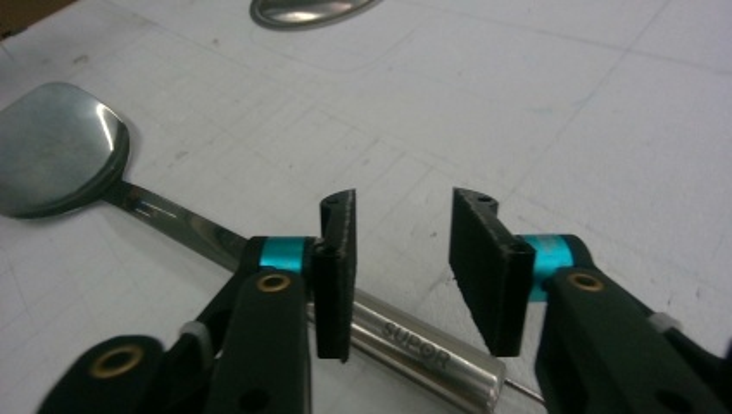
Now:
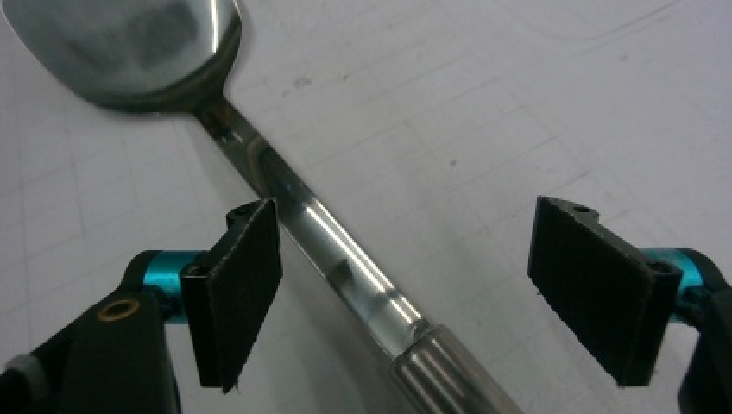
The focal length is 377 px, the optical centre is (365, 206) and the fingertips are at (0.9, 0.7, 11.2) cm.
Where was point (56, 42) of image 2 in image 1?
out of view
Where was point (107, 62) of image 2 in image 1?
[28, 188]
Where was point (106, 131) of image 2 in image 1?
[35, 236]
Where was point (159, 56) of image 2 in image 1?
[68, 170]
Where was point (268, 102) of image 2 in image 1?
[159, 175]
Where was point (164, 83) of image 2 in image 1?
[76, 187]
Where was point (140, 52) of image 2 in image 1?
[52, 172]
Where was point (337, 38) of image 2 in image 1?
[201, 120]
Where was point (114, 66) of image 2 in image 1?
[34, 189]
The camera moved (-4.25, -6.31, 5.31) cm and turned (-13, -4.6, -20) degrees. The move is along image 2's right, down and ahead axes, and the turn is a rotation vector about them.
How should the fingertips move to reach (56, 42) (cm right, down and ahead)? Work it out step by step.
In image 1: out of view, so can't triangulate
Depth by eye ≈ 17.6 cm
Right of the camera ≈ -14.6 cm
Down from the camera ≈ -7.8 cm
Offset = (right, down, depth) − fingertips = (-14.6, -7.8, 17.6) − (0.9, 0.7, 11.2) = (-15.5, -8.5, 6.4) cm
Would closing now pinch that exact spot? no
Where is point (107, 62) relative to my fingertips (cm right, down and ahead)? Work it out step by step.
In image 1: (28, 188)
Lens distortion: small
Corrected for the turn = (28, 188) rotated by (13, 4.6, 20) degrees = (98, -6)
Shift in y = -6 − 62 = -68 px
Pixels from centre = -6 − 206 = -212 px
Depth = (focal length × move down − pixels from centre × move ahead) ÷ shift = (377 × (-6.31) − (-212) × 5.31) ÷ (-68) = (-2378.87 − (-1125.72)) ÷ (-68) = -1253.15 ÷ (-68) = 18.4 cm
Right of the camera = (x − centre x) × depth ÷ focal length = (107 − 365) × 18.4 ÷ 377 = -12.6 cm
Down from the camera = (y − centre y) × depth ÷ focal length = (62 − 206) × 18.4 ÷ 377 = -7.0 cm
Offset = (right, down, depth) − fingertips = (-12.6, -7.0, 18.4) − (0.9, 0.7, 11.2) = (-13.5, -7.7, 7.2) cm
Would closing now pinch that exact spot? no
